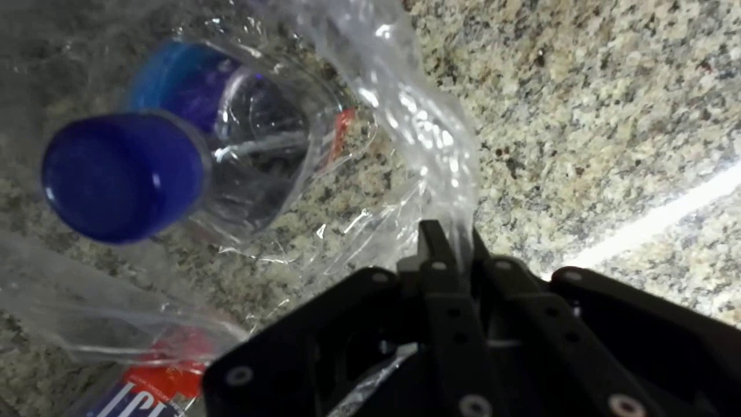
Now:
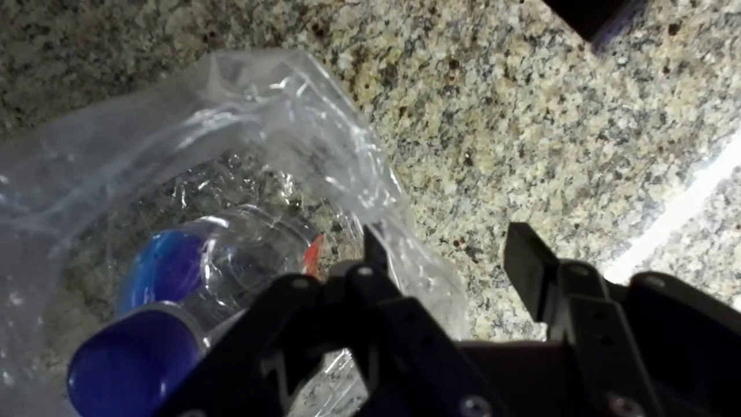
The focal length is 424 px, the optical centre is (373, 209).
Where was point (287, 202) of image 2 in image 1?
[322, 65]
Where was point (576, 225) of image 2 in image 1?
[638, 161]
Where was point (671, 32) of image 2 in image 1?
out of view
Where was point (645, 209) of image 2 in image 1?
[721, 160]
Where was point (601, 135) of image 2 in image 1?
[704, 63]
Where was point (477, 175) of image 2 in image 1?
[545, 79]
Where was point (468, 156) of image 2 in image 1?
[541, 54]
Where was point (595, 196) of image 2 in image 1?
[671, 133]
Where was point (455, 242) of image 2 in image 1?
[498, 150]
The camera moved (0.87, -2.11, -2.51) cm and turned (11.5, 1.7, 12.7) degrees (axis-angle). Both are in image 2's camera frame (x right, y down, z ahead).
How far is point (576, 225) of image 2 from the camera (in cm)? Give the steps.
Same point in image 1: (638, 161)
Lens distortion: small
With the camera's turn undone = (638, 161) rotated by (-11.5, -1.7, -12.7) degrees = (610, 192)
Parallax in x = 610 - 576 = 34 px
Pixels from centre = 610 - 373 = 237 px
Depth = (focal length * move right - pixels from centre * move ahead) / parallax = (424 * 0.87 - 237 * (-2.51)) / 34 = (368.88 - (-594.87)) / 34 = 963.75 / 34 = 28.3 cm
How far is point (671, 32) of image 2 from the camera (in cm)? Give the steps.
Same point in image 1: out of view, so can't triangulate
Estimated depth ≈ 27.7 cm
